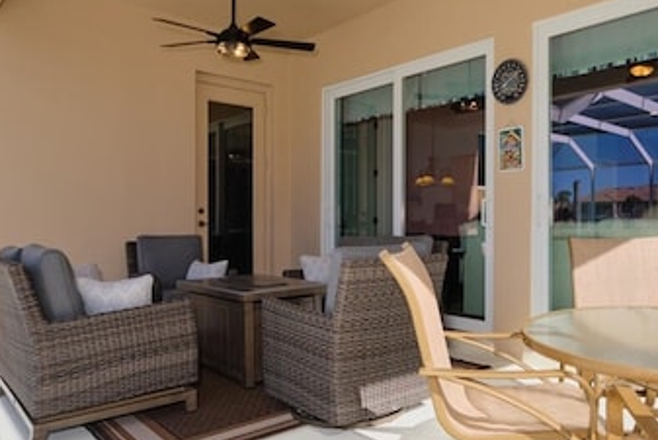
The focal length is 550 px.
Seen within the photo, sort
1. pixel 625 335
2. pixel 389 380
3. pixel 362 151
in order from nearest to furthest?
pixel 625 335 → pixel 389 380 → pixel 362 151

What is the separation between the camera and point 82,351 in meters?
3.04

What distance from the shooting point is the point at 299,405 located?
3190 millimetres

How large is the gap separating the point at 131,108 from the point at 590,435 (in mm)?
5053

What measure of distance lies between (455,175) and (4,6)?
401 centimetres

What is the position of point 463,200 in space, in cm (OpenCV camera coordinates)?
(119, -17, 465)

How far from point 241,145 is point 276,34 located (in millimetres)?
1318

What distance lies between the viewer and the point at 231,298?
379 centimetres

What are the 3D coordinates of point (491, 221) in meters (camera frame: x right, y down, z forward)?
(1.29, 0.01, 4.20)

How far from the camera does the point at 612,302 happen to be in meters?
2.52

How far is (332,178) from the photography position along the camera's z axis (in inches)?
244

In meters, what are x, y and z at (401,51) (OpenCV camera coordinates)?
(0.70, -1.59, 5.08)

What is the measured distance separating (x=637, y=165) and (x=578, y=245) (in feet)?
3.78

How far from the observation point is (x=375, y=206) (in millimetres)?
5716

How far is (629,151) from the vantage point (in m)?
3.31

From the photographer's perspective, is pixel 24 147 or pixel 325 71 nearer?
pixel 24 147

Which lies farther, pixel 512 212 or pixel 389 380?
pixel 512 212

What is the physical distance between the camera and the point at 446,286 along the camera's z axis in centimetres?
480

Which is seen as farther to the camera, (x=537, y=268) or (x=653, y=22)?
(x=537, y=268)

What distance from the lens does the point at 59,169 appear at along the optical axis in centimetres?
534

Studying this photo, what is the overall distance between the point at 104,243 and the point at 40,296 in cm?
251

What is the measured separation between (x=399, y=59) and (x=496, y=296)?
240 cm

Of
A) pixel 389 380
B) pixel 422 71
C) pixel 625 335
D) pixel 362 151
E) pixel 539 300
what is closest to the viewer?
pixel 625 335
